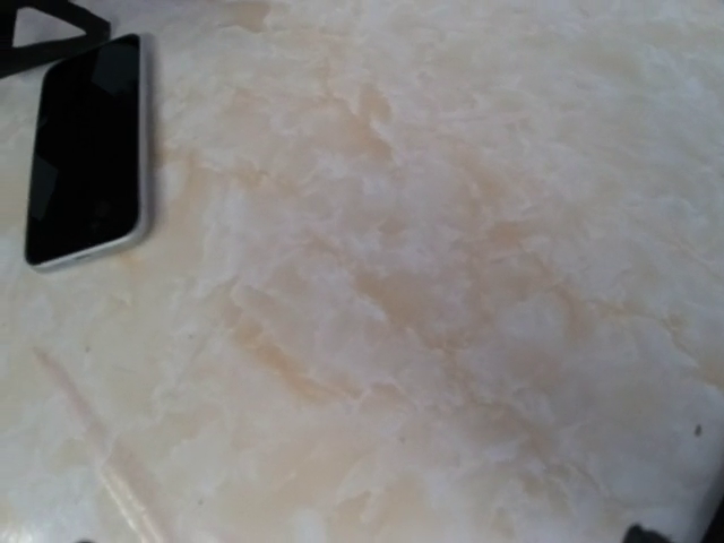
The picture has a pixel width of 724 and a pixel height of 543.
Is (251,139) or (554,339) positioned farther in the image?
(251,139)

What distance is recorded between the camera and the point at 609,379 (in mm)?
219

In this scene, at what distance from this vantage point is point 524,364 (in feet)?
0.742

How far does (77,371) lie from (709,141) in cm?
32.4

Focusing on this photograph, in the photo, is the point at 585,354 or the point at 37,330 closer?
the point at 585,354

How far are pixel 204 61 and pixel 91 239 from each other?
0.407ft

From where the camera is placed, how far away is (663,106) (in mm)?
270

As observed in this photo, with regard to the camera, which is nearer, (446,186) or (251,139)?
(446,186)

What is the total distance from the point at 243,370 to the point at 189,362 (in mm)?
25

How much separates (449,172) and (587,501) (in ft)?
0.510

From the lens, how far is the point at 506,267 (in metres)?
0.244

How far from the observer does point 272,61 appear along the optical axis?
1.020 feet

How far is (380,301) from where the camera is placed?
24.5 cm

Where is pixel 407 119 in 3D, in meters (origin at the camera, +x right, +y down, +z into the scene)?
(0.026, -0.076, 0.283)

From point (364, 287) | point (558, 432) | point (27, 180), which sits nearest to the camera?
point (558, 432)

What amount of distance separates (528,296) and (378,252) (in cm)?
6.8

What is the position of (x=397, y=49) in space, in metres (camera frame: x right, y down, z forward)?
(0.023, -0.122, 0.304)

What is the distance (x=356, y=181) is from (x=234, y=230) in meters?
0.062

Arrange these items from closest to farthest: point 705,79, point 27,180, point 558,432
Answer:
1. point 558,432
2. point 705,79
3. point 27,180

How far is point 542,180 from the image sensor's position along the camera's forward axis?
0.260 meters

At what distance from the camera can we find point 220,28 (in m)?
0.329

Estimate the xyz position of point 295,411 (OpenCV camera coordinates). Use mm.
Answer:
(-25, 56, 229)

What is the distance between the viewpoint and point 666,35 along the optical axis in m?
0.289
